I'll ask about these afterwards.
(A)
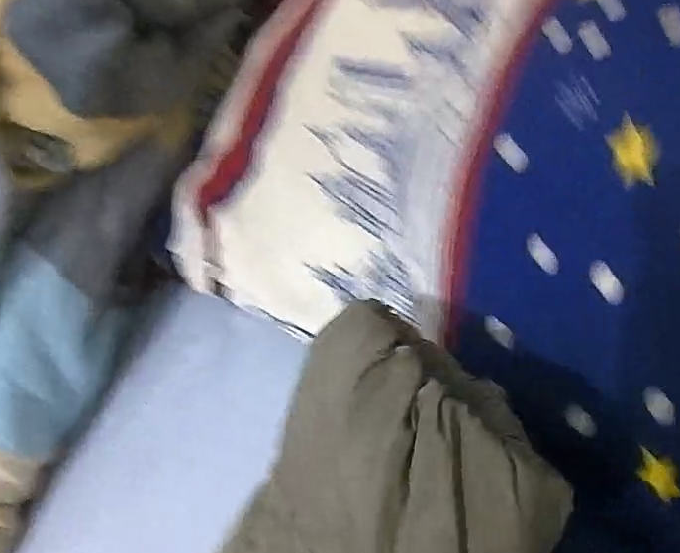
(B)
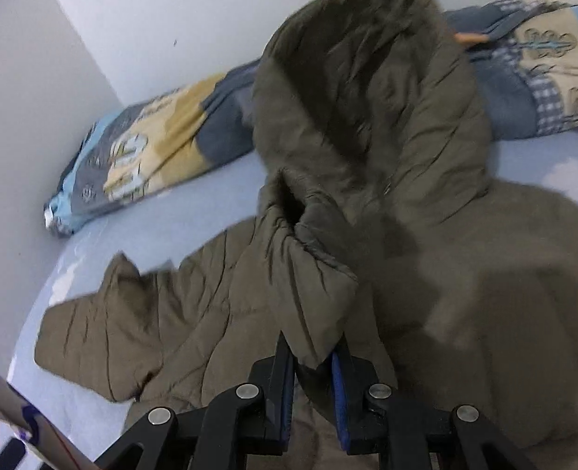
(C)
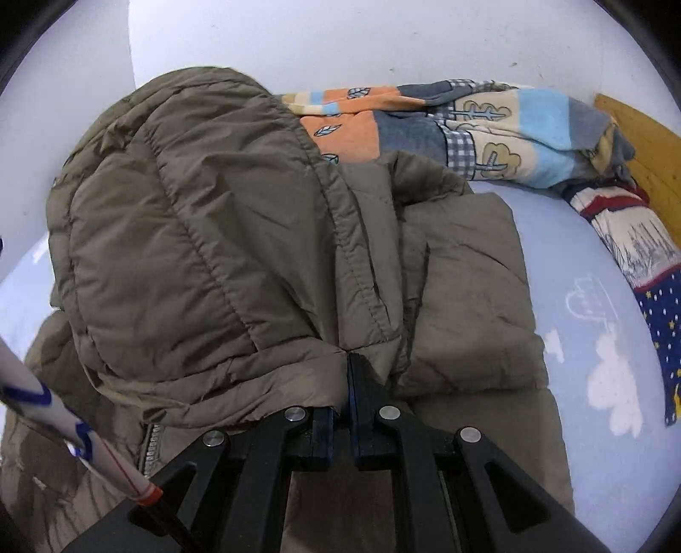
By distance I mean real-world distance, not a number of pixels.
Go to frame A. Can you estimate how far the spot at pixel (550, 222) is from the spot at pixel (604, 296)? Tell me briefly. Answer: Estimated: 2.8 cm.
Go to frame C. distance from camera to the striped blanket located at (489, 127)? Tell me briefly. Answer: The striped blanket located at (489, 127) sits about 33.8 cm away.
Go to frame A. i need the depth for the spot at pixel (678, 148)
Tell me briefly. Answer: Roughly 13.3 cm from the viewpoint.
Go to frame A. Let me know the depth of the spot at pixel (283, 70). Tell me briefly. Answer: Around 32.1 cm.
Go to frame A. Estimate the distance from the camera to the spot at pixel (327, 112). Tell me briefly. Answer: Estimated at 27.1 cm.
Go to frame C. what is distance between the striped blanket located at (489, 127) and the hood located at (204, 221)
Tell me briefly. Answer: About 48.5 cm, straight-line.
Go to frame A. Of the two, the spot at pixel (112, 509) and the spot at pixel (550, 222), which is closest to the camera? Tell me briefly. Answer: The spot at pixel (550, 222), I think.
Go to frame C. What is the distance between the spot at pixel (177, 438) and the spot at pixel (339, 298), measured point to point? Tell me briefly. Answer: That's roughly 12.3 cm.
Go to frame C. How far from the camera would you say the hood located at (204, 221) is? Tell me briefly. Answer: It's about 11.3 cm away.
